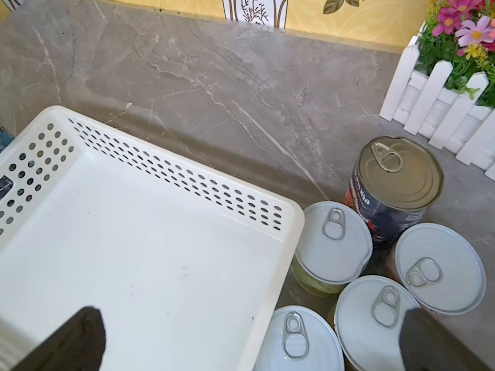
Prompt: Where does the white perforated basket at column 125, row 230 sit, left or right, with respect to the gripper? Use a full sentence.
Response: With the gripper as reference, the white perforated basket at column 125, row 230 sits to the left.

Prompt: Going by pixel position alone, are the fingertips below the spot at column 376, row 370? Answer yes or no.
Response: No.

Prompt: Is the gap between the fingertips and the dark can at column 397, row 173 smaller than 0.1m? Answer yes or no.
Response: No.

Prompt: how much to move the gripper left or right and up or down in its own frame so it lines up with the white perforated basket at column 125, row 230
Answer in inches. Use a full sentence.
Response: The alignment correction needed for the white perforated basket at column 125, row 230 in the gripper's own frame is 5.9in to the left and 6.8in down.

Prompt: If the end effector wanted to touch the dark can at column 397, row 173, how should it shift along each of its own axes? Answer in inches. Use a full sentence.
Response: Measured from the fingertips in the gripper's frame, the dark can at column 397, row 173 lies 5.3in to the right, 2.5in down and 7.2in forward.

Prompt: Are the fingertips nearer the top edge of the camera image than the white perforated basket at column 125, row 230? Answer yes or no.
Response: No.

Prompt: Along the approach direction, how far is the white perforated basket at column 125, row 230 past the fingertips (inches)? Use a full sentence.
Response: The approach depth from the fingertips to the white perforated basket at column 125, row 230 is about 9.3in.

